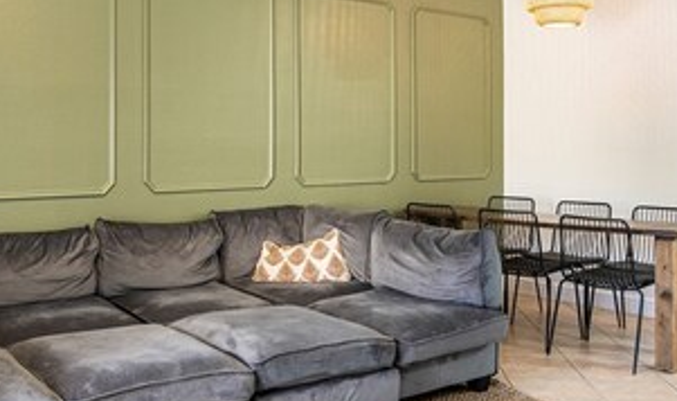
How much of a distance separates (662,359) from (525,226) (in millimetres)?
1121

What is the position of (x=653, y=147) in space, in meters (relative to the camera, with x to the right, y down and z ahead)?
(2.32, -0.42, 5.71)

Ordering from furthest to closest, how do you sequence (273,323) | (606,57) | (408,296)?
(606,57), (408,296), (273,323)

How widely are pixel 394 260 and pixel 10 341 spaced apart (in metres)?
2.18

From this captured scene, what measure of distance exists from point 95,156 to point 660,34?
4.20m

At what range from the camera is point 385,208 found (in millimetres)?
5777

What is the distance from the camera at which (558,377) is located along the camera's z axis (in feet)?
14.1

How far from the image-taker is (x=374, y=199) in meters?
5.69

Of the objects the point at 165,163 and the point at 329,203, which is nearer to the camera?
the point at 165,163

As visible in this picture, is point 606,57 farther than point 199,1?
Yes

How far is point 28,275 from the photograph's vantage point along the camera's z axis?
355 centimetres

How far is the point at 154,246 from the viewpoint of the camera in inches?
159

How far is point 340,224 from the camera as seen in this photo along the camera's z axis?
466cm

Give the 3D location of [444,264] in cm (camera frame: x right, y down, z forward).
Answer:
(55, 34, 401)

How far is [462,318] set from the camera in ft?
12.3

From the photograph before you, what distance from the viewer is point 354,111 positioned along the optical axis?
216 inches

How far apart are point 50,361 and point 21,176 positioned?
1.52 meters

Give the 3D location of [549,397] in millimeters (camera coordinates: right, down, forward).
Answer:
(1056, 995, 3952)

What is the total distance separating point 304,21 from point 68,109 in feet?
6.32

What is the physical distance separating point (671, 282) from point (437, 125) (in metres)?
2.24

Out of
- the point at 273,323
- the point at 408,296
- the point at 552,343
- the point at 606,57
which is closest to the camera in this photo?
the point at 273,323

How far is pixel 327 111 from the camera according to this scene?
209 inches
